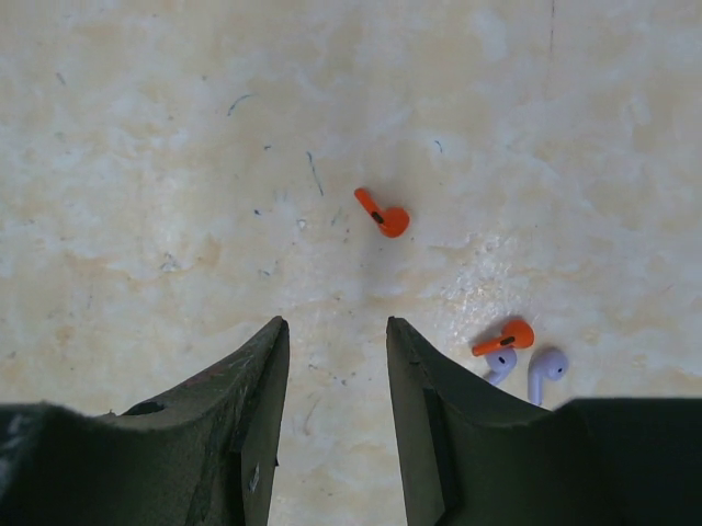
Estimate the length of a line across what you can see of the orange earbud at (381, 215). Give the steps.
Actual size ≈ 2.6 cm
Endpoints: (362, 205), (406, 228)
Size in the image = sqrt((406 - 362)^2 + (228 - 205)^2) = 50 px
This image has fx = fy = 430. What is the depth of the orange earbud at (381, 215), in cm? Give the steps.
Depth = focal length * actual size / size in the image = 430 * 2.6 / 50 = 22.4 cm
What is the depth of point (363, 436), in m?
0.255
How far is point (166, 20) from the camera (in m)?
0.224
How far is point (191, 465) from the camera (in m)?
0.054
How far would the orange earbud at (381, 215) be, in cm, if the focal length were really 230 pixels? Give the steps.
Depth = focal length * actual size / size in the image = 230 * 2.6 / 50 = 12.0 cm
